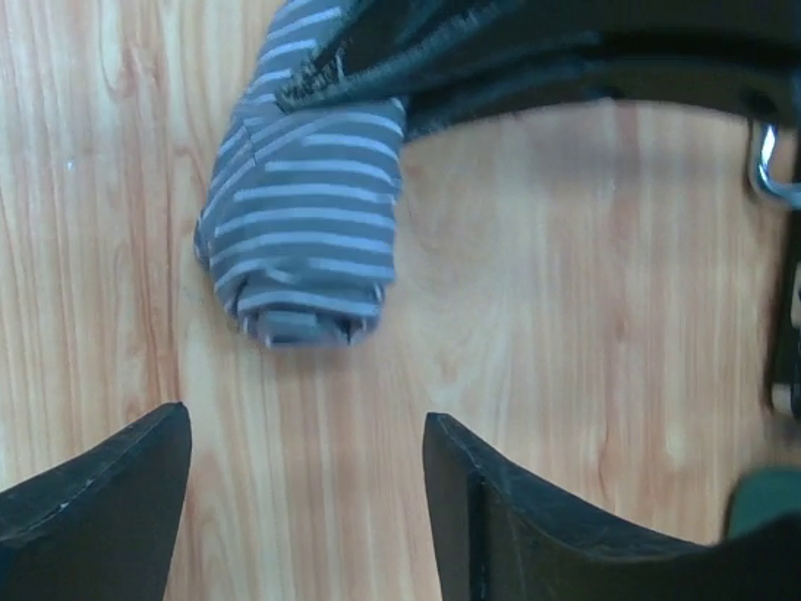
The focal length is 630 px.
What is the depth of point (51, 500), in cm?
9.2
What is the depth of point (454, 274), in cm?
24.2
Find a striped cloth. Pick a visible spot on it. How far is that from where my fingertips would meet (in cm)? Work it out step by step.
Where the fingertips would meet: at (303, 424), depth ≈ 14.9 cm
Striped cloth: at (295, 238), depth ≈ 15.6 cm
Forward = object depth - fingertip depth = 15.6 - 14.9 = 0.7 cm
Right of the fingertips ≈ -0.2 cm
Down from the fingertips ≈ -4.5 cm
Distance = sqrt(forward^2 + right^2 + down^2) = sqrt(0.7^2 + (-0.2)^2 + (-4.5)^2) = 4.6 cm
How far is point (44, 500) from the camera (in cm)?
9.2
